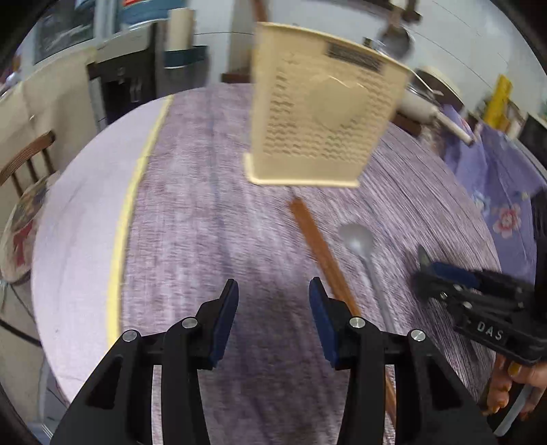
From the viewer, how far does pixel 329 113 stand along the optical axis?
0.16 m

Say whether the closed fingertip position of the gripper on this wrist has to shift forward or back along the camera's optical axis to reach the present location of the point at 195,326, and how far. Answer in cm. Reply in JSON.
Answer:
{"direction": "back", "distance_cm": 6.2}

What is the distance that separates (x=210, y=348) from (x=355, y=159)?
0.21 m

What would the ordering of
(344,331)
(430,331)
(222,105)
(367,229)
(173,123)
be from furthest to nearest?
(222,105) → (173,123) → (367,229) → (430,331) → (344,331)

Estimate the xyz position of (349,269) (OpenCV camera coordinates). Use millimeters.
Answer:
(62, 33, 164)

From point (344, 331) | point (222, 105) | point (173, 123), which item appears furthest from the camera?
point (222, 105)

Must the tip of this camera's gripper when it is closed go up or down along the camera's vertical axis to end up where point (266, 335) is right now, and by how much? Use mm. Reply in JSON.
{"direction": "down", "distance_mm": 34}

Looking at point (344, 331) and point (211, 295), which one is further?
point (211, 295)

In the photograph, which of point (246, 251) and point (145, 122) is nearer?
point (246, 251)

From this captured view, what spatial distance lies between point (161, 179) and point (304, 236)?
160 millimetres

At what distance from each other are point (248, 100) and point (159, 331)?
438mm

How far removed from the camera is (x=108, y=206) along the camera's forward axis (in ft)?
0.55

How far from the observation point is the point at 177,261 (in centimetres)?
14.7

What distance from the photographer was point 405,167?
1.006 feet

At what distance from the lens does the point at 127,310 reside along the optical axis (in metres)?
0.11

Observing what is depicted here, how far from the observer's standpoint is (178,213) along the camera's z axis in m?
0.17

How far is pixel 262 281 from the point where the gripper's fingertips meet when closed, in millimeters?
19

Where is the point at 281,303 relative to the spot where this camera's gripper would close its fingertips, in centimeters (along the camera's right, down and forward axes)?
(0.6, 1.6, 0.9)

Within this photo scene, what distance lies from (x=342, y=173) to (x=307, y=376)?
19.8 cm

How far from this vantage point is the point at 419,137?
60.5 centimetres

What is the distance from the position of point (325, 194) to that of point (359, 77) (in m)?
0.13

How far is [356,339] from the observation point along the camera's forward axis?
0.215ft

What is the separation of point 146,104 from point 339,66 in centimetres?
43.2

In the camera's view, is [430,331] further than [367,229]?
No

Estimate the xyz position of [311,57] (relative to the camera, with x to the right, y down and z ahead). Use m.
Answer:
(0.027, -0.125, 0.113)

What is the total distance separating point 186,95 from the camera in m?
0.39

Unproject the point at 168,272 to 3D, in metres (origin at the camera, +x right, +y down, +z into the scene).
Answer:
(-0.078, 0.032, 0.140)
